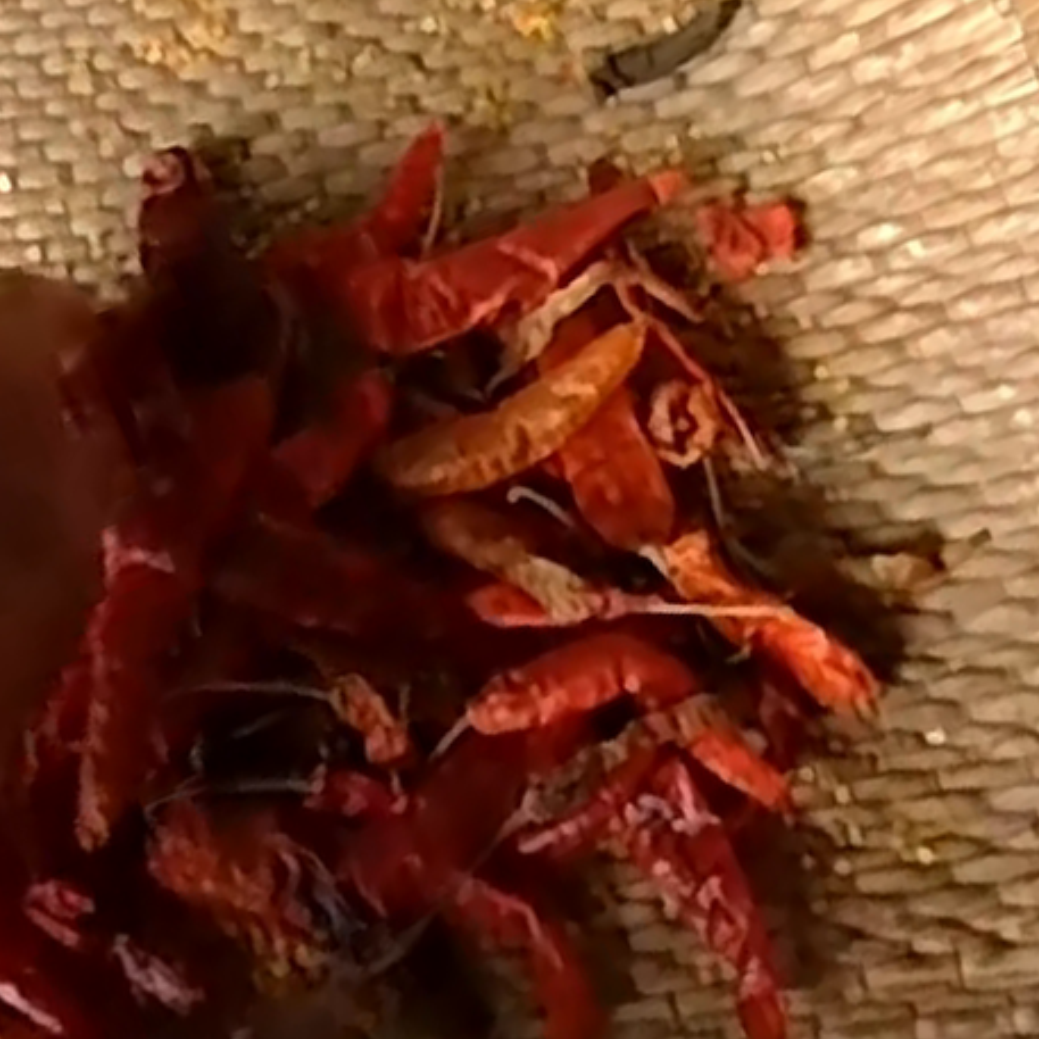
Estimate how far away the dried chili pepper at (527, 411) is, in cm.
37.8
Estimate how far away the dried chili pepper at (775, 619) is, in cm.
35.9
